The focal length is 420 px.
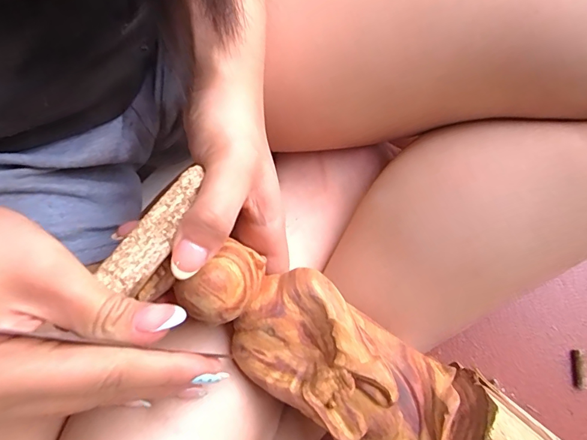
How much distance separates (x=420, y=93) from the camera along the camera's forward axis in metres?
0.239

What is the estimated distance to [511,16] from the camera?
0.210 m

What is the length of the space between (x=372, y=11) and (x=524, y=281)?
17.6cm

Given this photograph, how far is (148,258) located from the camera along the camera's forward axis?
0.186 m

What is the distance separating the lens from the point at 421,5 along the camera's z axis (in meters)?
0.226

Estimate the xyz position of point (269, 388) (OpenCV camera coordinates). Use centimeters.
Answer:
(-1.2, 8.8, 22.3)

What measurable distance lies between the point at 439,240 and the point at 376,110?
0.087m

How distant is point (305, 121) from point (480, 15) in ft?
0.376

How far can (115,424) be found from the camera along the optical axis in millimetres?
207

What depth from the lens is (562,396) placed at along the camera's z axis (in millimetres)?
339

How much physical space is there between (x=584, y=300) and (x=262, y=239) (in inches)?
11.73

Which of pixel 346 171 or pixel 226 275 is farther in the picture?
pixel 346 171

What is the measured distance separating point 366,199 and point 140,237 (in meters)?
0.149

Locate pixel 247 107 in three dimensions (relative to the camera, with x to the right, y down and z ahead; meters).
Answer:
(-0.023, -0.058, 0.220)

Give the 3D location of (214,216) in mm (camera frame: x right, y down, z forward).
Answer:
(-32, -1, 178)

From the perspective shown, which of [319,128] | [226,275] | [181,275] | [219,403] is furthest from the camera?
[319,128]

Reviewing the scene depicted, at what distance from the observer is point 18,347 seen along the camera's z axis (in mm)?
143

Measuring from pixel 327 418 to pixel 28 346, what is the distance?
140 mm

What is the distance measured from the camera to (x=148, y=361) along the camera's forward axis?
0.555 ft

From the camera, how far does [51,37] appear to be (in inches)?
8.79

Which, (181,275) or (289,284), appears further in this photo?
(289,284)

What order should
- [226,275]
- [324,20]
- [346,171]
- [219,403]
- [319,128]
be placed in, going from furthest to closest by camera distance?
[346,171] → [319,128] → [324,20] → [219,403] → [226,275]

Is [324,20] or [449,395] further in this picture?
[324,20]
